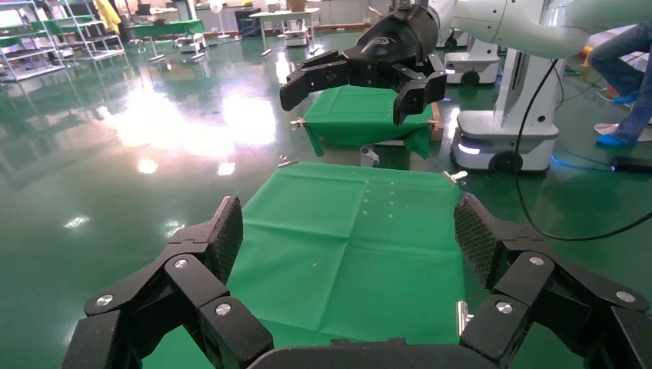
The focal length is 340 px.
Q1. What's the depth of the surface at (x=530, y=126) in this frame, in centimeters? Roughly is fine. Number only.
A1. 183

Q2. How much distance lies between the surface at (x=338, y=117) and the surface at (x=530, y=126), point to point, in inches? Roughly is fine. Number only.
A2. 45

